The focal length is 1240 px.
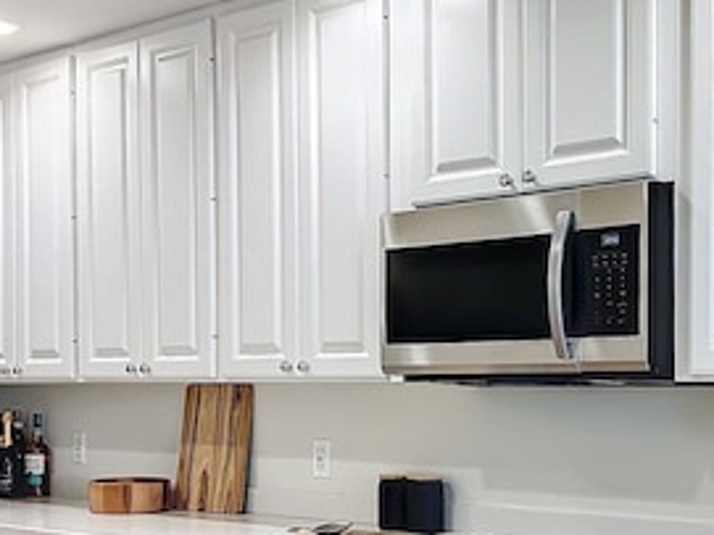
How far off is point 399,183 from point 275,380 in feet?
2.24

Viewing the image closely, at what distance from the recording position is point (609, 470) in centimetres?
304

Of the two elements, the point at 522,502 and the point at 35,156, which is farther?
the point at 35,156

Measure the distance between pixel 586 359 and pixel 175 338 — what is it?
59.3 inches

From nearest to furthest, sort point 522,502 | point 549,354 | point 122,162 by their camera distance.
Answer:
point 549,354
point 522,502
point 122,162

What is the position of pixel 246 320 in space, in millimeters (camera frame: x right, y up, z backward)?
(-308, -151, -3513)

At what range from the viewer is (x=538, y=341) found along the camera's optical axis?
2.73 metres

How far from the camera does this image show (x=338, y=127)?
331 cm

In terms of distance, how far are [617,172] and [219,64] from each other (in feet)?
4.57

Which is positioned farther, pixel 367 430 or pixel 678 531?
pixel 367 430

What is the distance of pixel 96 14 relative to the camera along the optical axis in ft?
12.5

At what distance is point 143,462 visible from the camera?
4.26 metres

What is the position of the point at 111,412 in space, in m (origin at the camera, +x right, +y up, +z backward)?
(-0.86, -0.51, -4.41)

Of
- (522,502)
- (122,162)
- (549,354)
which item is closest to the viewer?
(549,354)

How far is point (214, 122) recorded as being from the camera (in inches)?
144

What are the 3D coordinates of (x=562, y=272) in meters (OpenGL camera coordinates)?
(0.44, -0.01, -2.66)

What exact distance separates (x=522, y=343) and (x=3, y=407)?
2670 millimetres

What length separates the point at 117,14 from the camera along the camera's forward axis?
3.82 m

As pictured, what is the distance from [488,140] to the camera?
2.96 meters

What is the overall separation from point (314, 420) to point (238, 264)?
55 cm

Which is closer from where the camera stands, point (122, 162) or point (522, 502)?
point (522, 502)

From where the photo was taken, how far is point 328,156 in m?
3.33

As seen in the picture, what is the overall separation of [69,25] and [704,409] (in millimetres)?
2256
